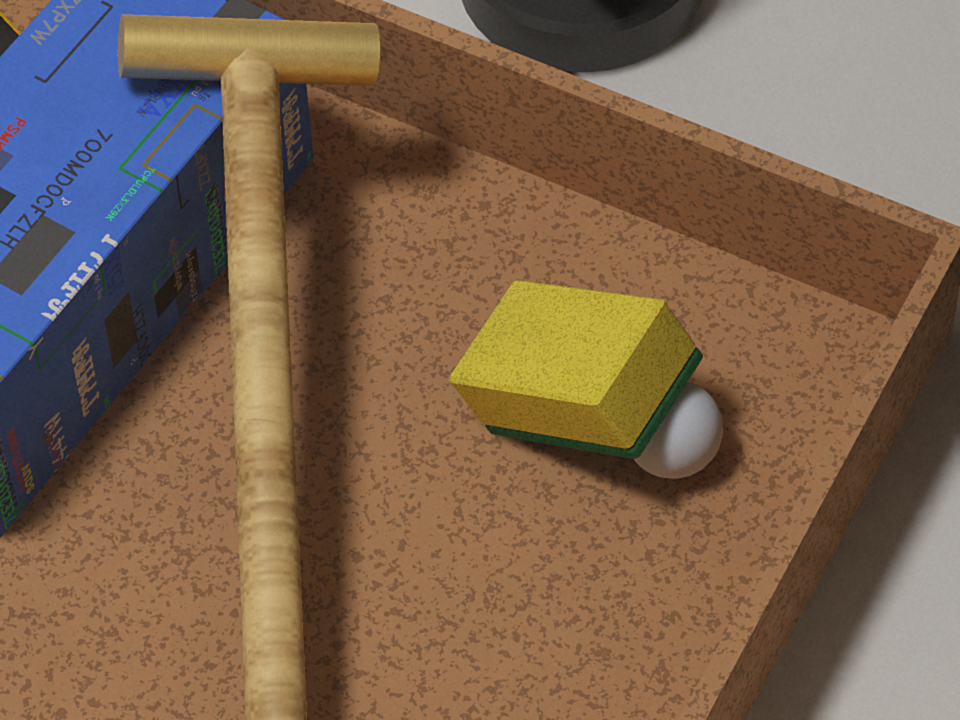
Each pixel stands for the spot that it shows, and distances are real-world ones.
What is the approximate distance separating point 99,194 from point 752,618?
333mm

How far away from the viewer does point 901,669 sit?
153.8 centimetres

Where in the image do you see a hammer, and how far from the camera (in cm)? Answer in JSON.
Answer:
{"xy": [258, 297], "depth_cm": 152.8}

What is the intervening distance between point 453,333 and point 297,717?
0.233 meters

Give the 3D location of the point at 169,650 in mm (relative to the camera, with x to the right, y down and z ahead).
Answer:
(-131, 122, 1547)

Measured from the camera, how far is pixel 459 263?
1653 mm

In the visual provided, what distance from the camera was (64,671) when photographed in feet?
5.059

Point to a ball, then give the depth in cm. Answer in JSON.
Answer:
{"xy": [685, 436], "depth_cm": 155.6}

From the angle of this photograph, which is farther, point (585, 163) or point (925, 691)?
point (585, 163)

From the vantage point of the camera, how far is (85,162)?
1567 millimetres

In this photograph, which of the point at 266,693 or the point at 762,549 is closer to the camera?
the point at 266,693

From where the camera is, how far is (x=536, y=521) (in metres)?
1.578

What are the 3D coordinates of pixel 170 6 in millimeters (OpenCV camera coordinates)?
(-136, -155, 1613)

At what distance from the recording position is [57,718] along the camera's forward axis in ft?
5.019

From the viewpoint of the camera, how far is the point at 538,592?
5.113 feet

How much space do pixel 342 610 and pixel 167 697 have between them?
0.083m

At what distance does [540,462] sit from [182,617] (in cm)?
17.0

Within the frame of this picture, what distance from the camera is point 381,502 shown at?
1584 millimetres

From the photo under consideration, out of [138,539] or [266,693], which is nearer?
[266,693]
